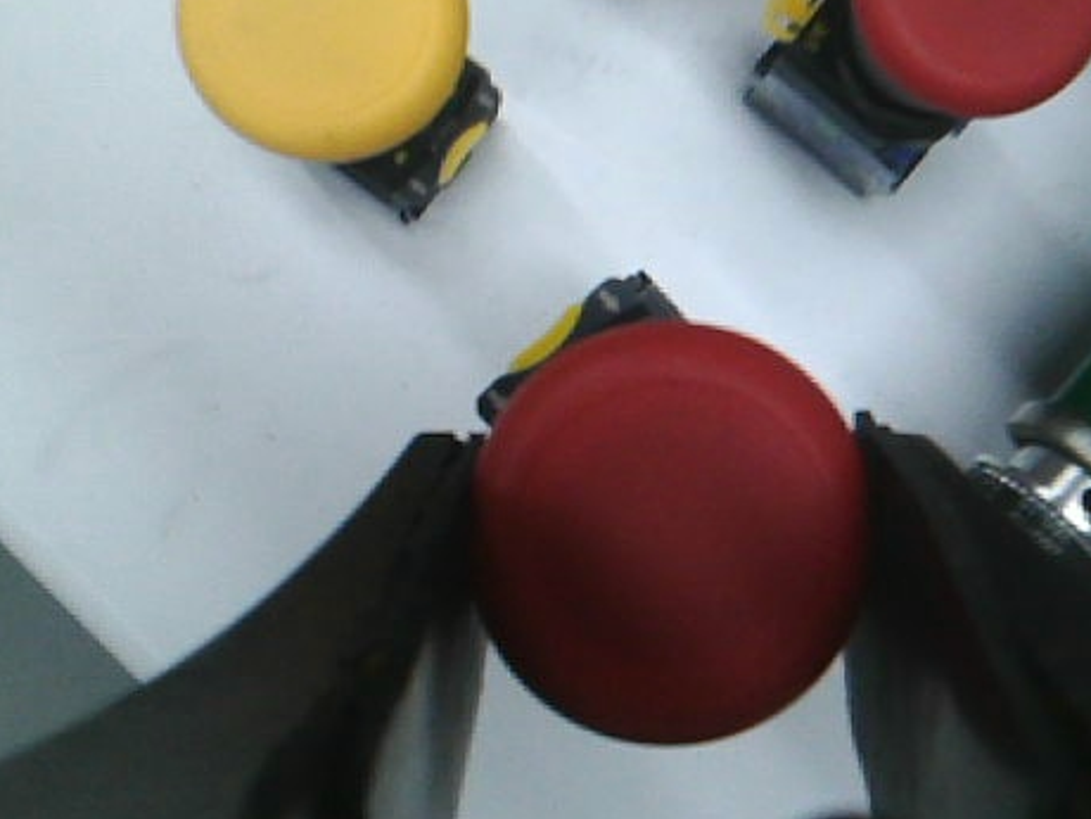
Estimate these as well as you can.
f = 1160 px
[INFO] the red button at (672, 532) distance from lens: 108 mm
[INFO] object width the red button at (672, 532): 37 mm
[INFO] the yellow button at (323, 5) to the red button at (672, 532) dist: 90 mm
